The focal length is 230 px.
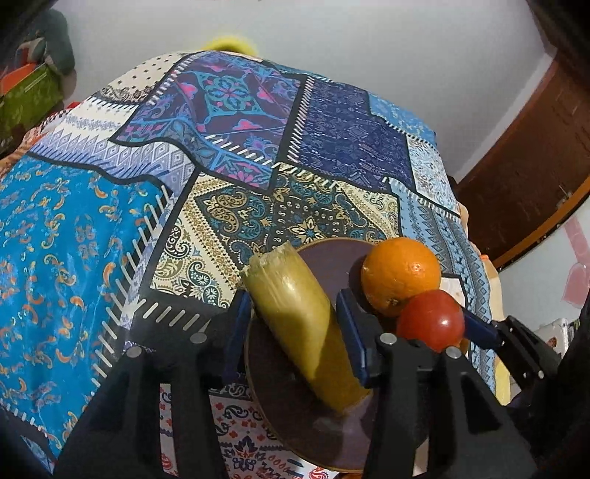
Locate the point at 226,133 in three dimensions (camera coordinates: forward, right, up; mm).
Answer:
(226, -77, 116)

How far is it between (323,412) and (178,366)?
10.8 cm

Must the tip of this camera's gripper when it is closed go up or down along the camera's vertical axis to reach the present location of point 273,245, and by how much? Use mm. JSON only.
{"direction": "up", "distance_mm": 28}

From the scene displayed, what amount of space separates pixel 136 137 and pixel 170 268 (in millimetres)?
147

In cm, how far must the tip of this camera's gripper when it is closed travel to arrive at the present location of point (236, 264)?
5.5

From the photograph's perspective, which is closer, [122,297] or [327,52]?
[122,297]

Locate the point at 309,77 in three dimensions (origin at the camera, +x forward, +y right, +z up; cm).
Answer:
(36.1, 2.8, 31.2)

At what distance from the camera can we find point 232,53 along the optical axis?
30.0cm

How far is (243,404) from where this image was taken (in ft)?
0.358

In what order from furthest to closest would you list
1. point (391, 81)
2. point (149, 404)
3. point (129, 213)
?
1. point (391, 81)
2. point (129, 213)
3. point (149, 404)

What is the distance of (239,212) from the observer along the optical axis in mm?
190

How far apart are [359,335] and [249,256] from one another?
113 mm

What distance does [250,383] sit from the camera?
0.338ft

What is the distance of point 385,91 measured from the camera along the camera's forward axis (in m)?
1.021

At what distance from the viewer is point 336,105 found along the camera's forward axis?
0.342m

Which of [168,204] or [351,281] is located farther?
[351,281]

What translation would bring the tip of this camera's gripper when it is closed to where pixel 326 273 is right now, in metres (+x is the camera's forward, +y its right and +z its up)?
(0.041, 0.024, 0.007)

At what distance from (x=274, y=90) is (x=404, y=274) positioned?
319 mm

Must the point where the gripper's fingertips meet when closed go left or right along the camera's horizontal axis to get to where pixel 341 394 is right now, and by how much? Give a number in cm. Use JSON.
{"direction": "right", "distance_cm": 2.4}

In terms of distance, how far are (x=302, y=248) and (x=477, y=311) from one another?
0.262 m

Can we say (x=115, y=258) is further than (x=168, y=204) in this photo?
No

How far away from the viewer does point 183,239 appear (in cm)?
15.7

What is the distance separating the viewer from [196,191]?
18.2 cm

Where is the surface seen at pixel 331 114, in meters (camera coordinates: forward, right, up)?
(0.327, 0.059, 0.201)

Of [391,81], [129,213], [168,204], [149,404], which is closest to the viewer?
[149,404]

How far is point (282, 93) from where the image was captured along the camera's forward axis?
30.4cm

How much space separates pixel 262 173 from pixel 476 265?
1.075 ft
